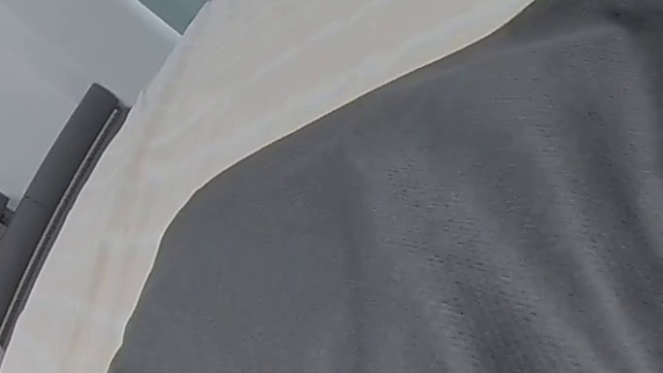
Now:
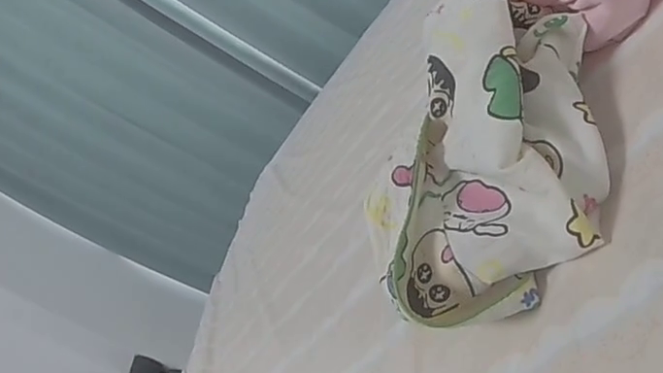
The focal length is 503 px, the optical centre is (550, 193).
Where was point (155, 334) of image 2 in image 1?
[119, 66]
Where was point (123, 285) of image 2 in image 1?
[103, 8]
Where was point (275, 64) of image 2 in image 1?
out of view
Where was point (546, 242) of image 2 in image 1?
out of view
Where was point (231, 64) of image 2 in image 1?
out of view
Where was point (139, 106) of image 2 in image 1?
out of view
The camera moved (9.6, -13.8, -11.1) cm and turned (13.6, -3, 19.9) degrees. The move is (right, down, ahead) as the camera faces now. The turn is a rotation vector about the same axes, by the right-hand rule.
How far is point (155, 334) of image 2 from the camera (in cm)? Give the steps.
In image 1: (119, 66)
Lens distortion: too large to triangulate
Depth ≈ 204.0 cm
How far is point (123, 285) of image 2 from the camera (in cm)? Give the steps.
In image 1: (103, 8)
Lens distortion: too large to triangulate
Depth ≈ 202.5 cm
